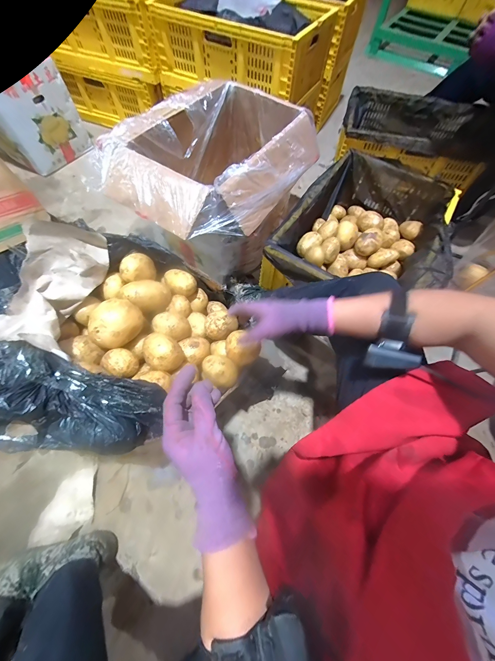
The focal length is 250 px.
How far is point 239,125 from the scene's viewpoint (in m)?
0.88

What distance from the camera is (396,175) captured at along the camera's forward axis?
3.023ft

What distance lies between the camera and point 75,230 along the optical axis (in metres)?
0.46

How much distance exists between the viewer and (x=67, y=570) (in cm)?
43.8

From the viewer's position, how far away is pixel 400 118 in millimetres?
1287

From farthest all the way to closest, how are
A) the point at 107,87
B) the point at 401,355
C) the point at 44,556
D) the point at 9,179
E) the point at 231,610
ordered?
1. the point at 107,87
2. the point at 9,179
3. the point at 44,556
4. the point at 401,355
5. the point at 231,610

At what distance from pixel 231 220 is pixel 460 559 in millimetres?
621

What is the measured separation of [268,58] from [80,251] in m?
0.96

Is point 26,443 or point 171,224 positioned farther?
point 171,224

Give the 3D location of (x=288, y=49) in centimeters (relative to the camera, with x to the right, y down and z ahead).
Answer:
(13.2, -91.5, 82.1)

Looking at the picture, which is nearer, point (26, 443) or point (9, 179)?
point (26, 443)

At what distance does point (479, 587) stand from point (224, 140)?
3.845ft

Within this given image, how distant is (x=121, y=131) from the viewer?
0.62 meters

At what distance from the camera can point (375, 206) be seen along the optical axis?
39.35 inches

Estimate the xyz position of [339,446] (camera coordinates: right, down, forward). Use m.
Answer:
(0.142, 0.180, 0.391)

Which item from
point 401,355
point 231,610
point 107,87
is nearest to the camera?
point 231,610

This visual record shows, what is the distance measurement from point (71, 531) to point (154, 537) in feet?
0.58

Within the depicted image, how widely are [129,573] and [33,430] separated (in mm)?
421

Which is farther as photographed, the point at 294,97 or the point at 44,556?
the point at 294,97

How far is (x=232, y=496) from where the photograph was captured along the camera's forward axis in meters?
0.24

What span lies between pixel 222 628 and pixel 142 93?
1.68 meters

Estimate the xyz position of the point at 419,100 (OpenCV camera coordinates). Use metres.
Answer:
(0.836, -1.121, 1.229)

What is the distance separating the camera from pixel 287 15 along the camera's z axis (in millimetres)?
931
